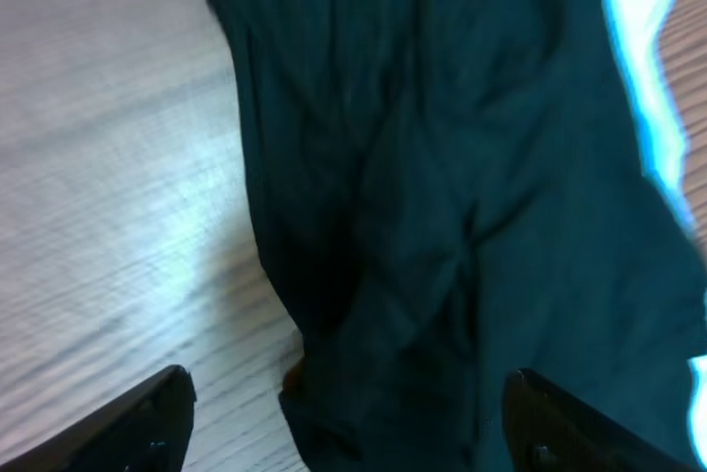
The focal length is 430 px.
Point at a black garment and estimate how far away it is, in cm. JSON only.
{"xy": [477, 251], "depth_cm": 20.1}
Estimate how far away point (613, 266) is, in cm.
21.2
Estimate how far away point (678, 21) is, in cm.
24.0
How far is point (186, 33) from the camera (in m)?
0.196
